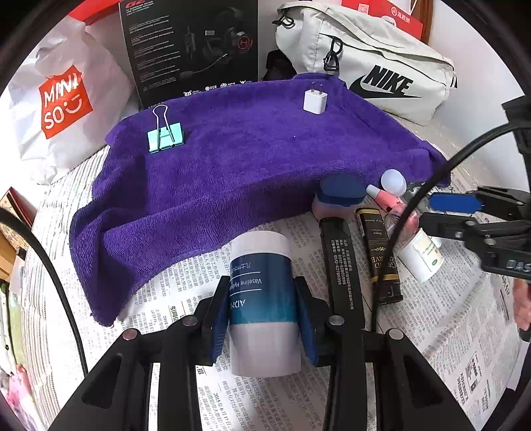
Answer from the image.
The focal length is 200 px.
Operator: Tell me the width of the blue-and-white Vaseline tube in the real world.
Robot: 1.3 inches
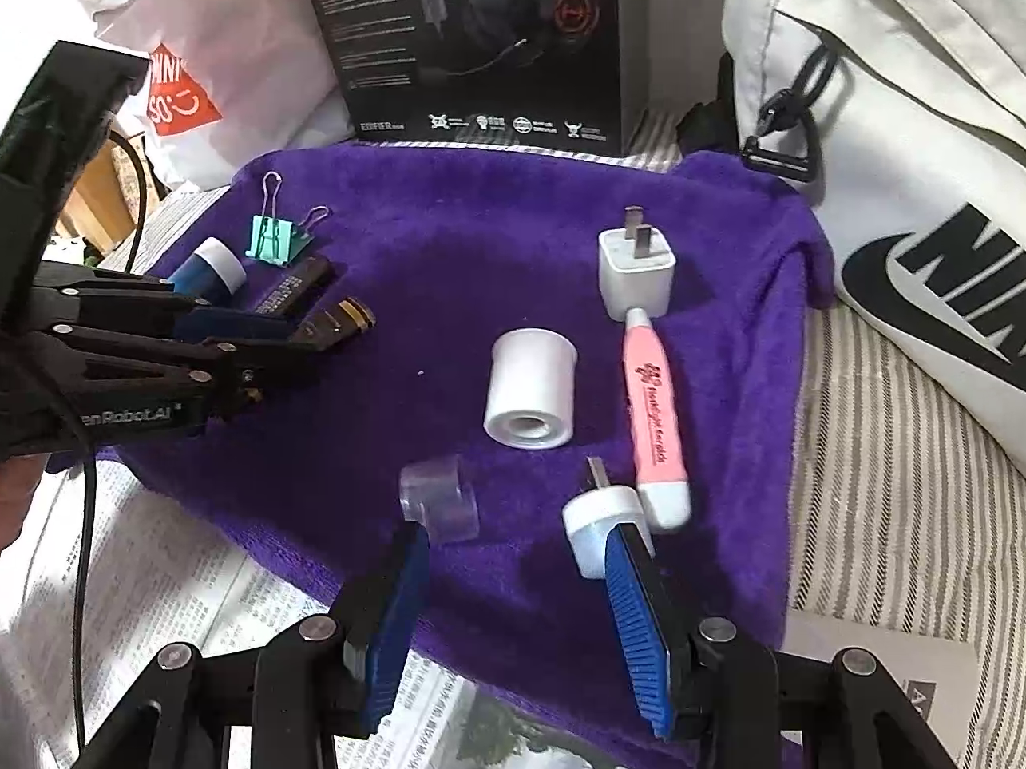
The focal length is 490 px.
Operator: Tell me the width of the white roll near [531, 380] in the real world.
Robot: 1.1 inches
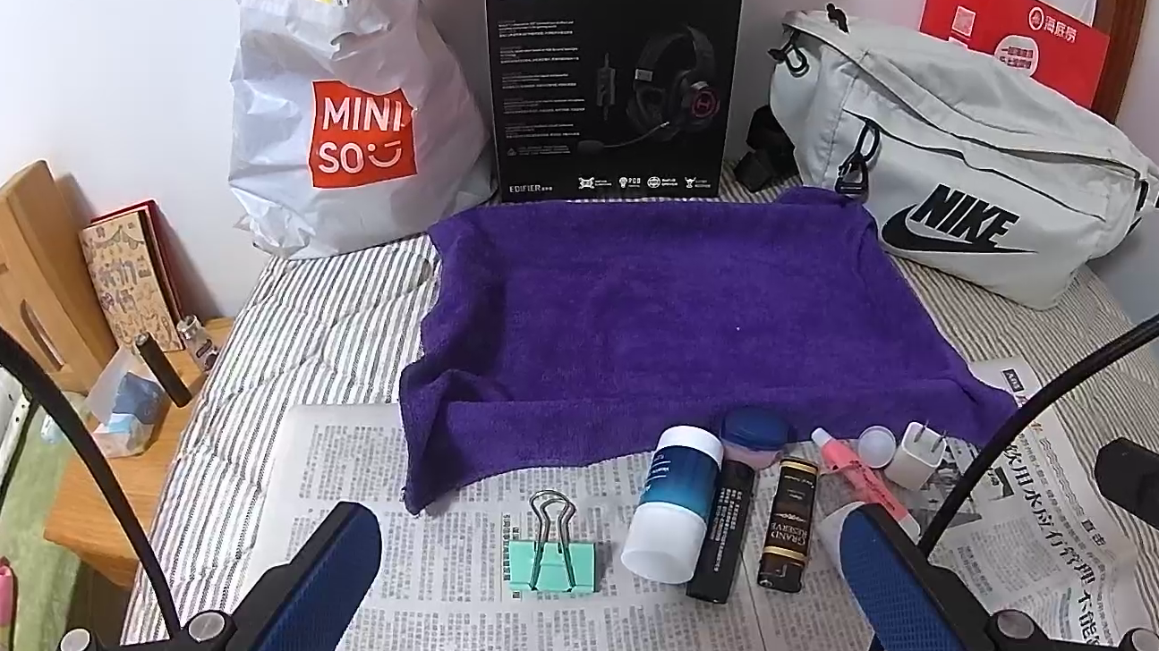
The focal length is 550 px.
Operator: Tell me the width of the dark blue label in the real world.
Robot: 1.3 inches
